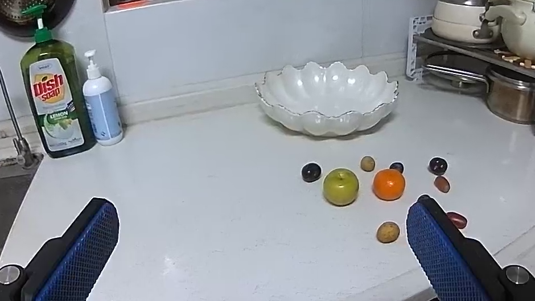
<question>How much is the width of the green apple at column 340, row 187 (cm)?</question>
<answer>4.9</answer>
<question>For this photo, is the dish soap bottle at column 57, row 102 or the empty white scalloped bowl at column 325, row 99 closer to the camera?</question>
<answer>dish soap bottle</answer>
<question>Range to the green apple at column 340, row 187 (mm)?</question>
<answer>439</answer>
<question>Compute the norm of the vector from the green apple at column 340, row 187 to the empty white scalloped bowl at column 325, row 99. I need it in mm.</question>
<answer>360</answer>
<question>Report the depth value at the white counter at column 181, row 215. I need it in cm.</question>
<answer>45.4</answer>
